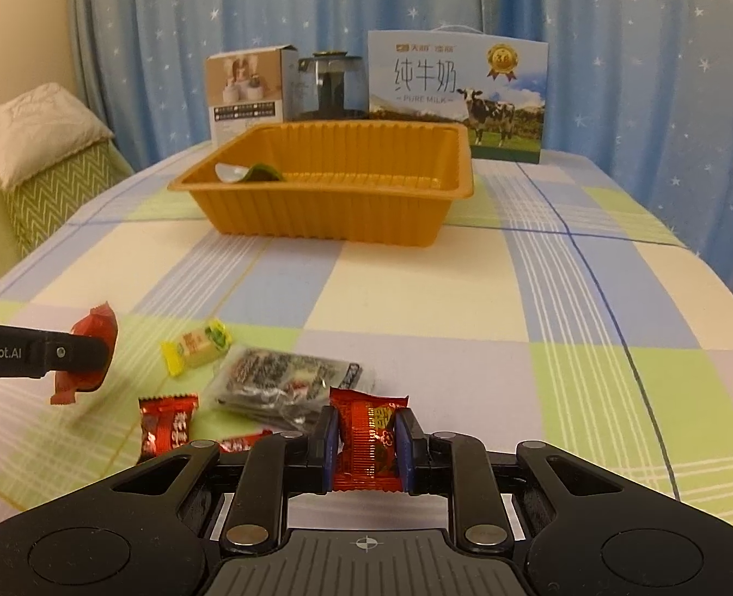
Question: Give the 3D distance separating the surface at (442, 47) and the surface at (196, 430). Use metres. Return JSON.
Answer: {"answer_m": 0.591}

Question: Give the 3D distance separating the surface at (85, 200) and the surface at (69, 468). Use metres. Return JSON.
Answer: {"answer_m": 1.192}

Question: Give the 3D distance separating the surface at (541, 544) and the surface at (512, 81). Use metres. Return JSON.
Answer: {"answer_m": 0.638}

Question: the depth at the surface at (512, 81) in metres? Return JSON.
Answer: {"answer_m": 0.531}

Question: Is the surface at (520, 302) nearer to the camera than the surface at (541, 544), or the other way round? Return JSON.
Answer: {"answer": "surface at (541, 544)"}

Question: Find the depth of the surface at (196, 430). Use metres. Return JSON.
Answer: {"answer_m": 0.193}

Question: The surface at (442, 47) vs the surface at (69, 468), which is nearer the lens? Return JSON.
Answer: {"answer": "surface at (69, 468)"}

Question: Work out how far the surface at (85, 200) is from the camera's viewpoint. Use metres. Return JSON.
Answer: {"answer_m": 1.031}

